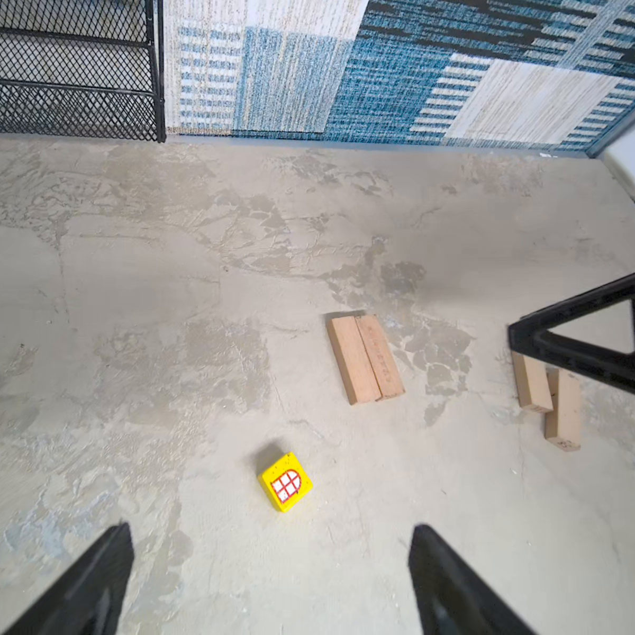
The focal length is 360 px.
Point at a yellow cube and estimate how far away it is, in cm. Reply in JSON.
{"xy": [286, 481], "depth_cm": 26.1}
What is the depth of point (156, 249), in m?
0.347
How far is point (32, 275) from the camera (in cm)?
30.8
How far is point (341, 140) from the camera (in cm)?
52.0
